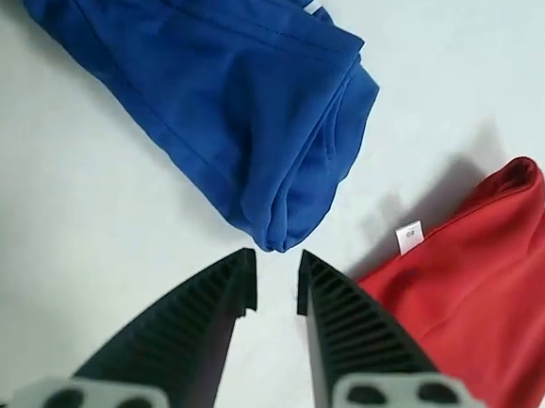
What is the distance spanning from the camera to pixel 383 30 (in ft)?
0.78

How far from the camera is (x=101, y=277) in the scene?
0.21 m

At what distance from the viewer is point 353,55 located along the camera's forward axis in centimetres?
19.2

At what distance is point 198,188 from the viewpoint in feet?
0.72

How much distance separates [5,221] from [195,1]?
134 mm

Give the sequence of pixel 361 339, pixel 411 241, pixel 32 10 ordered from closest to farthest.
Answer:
1. pixel 361 339
2. pixel 32 10
3. pixel 411 241

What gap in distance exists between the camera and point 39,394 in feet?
0.24

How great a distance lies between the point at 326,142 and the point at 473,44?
12.2cm

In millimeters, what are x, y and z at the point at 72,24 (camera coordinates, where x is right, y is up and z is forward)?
(-85, 76, 181)

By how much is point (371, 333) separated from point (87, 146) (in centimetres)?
16.7

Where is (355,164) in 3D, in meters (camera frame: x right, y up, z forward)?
(0.047, 0.023, 0.242)

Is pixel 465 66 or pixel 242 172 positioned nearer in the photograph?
pixel 242 172

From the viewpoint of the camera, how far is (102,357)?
0.285 ft

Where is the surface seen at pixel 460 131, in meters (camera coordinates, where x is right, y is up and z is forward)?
(0.114, 0.044, 0.257)

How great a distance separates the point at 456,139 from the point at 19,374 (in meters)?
0.27

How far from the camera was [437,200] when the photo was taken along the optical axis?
0.26 metres

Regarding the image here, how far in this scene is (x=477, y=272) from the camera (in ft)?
0.75

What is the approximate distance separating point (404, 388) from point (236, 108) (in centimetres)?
15.6

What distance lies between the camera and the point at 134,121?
21.0cm

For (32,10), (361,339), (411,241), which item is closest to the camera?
(361,339)

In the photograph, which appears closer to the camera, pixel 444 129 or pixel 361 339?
pixel 361 339

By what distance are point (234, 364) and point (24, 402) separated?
175mm

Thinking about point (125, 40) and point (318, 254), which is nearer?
point (125, 40)
